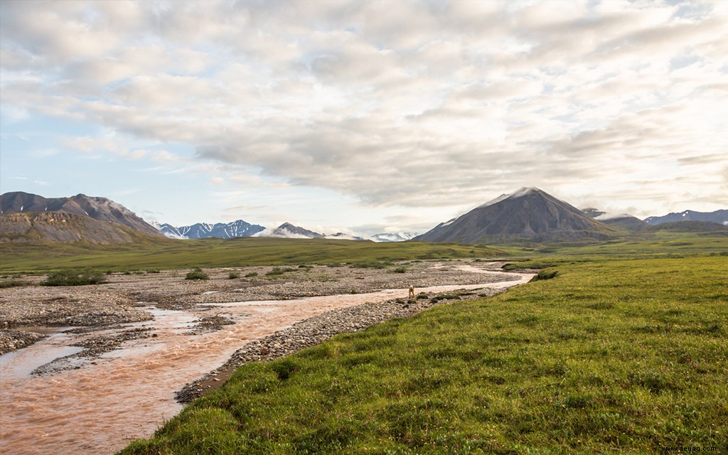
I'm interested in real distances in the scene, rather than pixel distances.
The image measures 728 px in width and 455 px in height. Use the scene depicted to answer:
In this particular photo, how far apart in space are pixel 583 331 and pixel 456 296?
3066 centimetres

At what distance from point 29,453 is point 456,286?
6920 centimetres

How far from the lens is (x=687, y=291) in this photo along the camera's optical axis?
31.4 metres

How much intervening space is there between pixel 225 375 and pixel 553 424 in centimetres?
1797

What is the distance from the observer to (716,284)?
3269cm

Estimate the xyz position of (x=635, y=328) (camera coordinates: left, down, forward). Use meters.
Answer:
(-15.08, 5.62, 22.00)

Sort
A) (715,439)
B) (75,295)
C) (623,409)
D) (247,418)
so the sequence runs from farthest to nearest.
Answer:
(75,295)
(247,418)
(623,409)
(715,439)

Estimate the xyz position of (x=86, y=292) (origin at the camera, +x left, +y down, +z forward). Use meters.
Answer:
(50.43, 11.82, 72.06)

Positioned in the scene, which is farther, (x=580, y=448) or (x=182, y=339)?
(x=182, y=339)

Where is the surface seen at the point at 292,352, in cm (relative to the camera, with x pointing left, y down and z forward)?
(483, 849, 2683)

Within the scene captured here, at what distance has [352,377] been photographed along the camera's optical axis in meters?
18.8

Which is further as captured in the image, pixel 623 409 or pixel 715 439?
pixel 623 409

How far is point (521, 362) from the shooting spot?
18.4 metres

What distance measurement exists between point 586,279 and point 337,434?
142 ft

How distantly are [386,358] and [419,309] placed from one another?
22824mm

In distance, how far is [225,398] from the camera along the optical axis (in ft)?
57.1

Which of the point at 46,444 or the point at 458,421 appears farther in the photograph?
the point at 46,444

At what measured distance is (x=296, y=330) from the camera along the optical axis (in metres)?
33.8

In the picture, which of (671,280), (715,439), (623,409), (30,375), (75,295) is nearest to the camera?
(715,439)

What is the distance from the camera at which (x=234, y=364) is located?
25.5 m

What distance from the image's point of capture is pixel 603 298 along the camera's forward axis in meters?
32.7

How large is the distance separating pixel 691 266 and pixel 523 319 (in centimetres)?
3947

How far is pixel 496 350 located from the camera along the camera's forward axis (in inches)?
811
